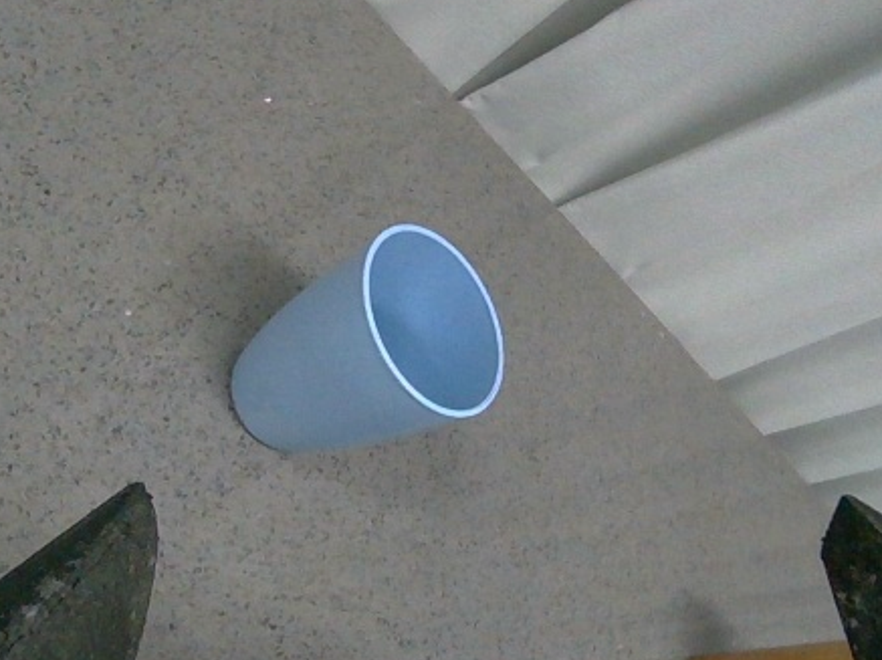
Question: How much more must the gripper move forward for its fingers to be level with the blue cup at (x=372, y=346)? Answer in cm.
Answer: 17.1 cm

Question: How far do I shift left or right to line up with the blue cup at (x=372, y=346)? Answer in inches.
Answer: 0.9 in left

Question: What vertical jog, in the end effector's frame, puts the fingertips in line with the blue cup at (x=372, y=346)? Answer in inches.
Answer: 2.6 in down

